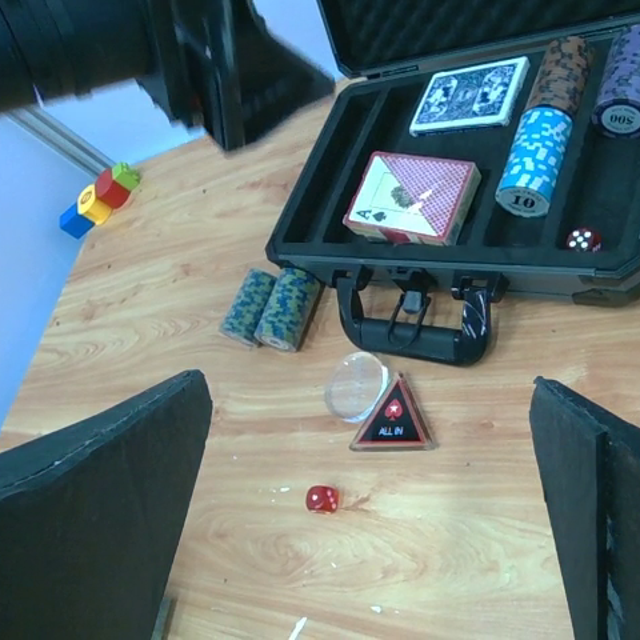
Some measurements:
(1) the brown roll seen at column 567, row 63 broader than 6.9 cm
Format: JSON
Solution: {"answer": false}
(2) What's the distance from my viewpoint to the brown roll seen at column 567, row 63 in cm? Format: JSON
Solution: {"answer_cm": 41.2}
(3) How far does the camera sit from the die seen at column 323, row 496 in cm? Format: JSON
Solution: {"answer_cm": 41.6}
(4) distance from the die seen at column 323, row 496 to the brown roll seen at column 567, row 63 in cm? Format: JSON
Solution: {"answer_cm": 36.1}
